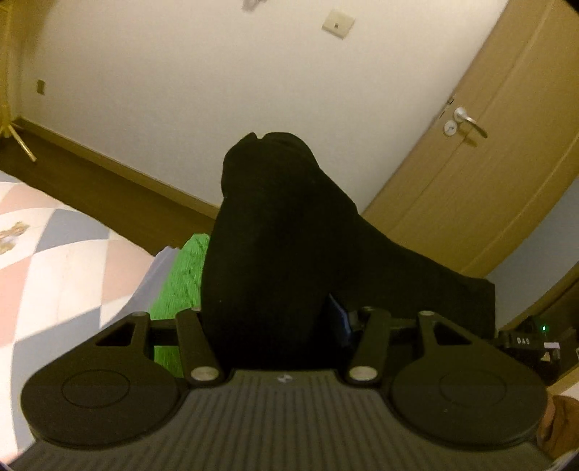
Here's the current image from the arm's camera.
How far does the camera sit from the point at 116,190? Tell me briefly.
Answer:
I'd estimate 1.155 m.
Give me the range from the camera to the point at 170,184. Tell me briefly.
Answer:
Roughly 1.215 m.
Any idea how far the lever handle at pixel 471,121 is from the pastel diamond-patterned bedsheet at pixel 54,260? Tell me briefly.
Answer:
I'd say 1.170 m.
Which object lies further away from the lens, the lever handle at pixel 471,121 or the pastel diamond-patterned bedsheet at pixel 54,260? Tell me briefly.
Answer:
The farther one is the lever handle.
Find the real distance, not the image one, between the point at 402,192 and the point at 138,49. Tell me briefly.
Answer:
1.215 m
